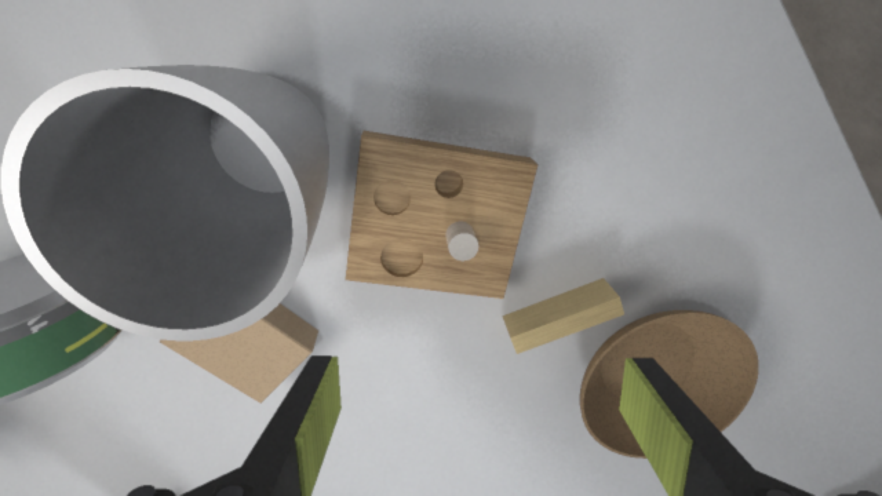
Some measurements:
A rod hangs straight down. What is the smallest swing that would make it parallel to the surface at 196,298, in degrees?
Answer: 2
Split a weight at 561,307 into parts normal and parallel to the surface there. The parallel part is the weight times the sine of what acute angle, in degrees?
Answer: 90
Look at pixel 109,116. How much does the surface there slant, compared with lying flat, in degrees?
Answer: 87
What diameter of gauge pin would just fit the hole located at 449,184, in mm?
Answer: 14
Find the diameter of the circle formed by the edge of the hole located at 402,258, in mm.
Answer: 22
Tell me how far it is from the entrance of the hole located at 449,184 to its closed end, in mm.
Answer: 9
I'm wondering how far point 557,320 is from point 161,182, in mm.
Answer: 195
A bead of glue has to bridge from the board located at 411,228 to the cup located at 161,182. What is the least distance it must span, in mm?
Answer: 13
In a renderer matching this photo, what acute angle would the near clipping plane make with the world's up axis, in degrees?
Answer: 66
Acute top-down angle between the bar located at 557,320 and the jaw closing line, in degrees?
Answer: 22
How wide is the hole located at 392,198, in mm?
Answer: 18
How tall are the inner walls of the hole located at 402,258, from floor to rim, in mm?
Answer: 4
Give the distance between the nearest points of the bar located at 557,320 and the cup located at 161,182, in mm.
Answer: 124
